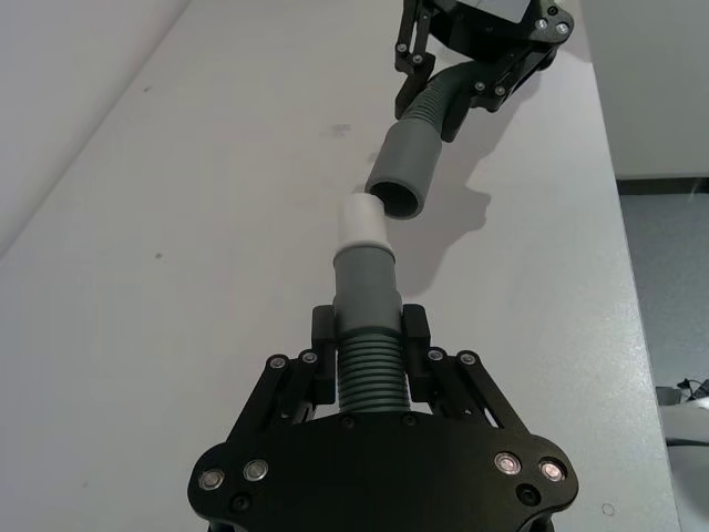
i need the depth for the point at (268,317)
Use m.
0.328

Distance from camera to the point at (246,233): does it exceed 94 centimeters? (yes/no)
no

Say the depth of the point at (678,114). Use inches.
40.1

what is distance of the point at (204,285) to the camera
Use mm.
359

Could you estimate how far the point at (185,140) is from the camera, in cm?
50.8

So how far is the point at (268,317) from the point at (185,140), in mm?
289

